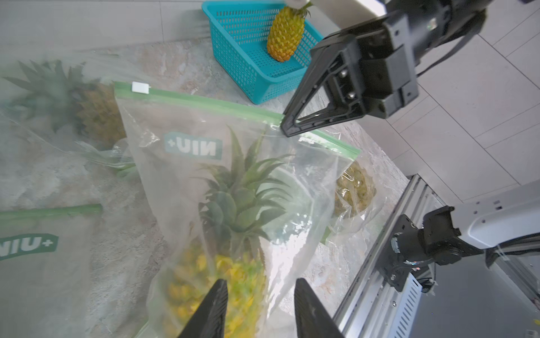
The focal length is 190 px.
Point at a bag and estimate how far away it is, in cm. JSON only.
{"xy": [45, 244], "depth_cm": 24.5}
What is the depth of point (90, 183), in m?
0.293
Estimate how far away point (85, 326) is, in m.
0.228
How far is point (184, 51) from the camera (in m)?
0.492
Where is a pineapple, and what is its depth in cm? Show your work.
Location: (285, 34)
Edges: (272, 25), (302, 34)
Size in pixels = sqrt((302 - 272)^2 + (34 - 25)^2) = 31 px
Physical size ≈ 9.4 cm
Depth = focal length * physical size / size in pixels = 190 * 9.4 / 31 = 57.6 cm
